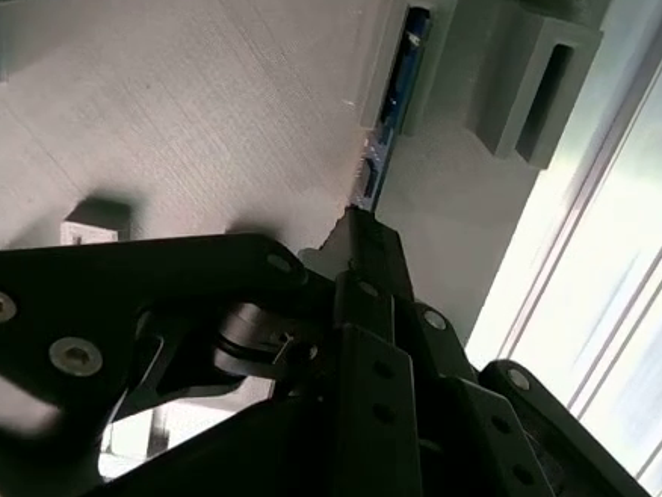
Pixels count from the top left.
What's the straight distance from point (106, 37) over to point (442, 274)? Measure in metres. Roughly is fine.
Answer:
Approximately 0.12m.
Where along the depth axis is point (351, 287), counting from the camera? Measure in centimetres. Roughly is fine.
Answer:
Approximately 12cm.
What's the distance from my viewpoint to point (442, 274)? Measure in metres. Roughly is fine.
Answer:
Approximately 0.20m.
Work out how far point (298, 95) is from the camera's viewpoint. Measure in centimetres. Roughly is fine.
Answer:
Approximately 17cm.
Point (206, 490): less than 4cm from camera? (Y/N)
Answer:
N.
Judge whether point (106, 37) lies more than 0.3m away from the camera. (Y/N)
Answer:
N.
